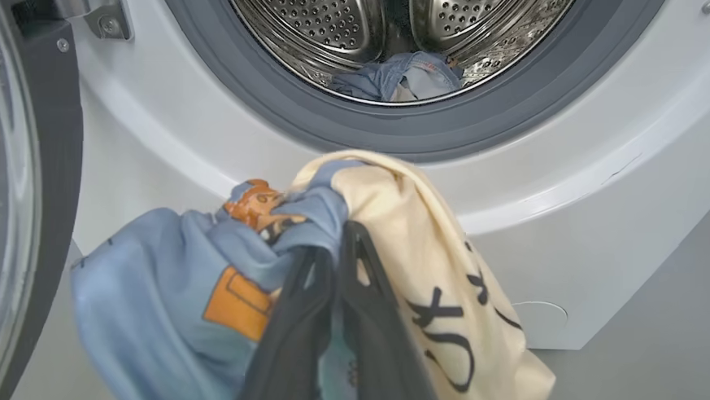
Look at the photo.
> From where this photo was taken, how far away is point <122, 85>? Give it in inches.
10.8 in
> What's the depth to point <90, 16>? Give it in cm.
23.7 cm
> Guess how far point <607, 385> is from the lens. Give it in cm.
51.4 cm
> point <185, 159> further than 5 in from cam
Yes
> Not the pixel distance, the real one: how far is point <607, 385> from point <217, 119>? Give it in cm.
55.6 cm
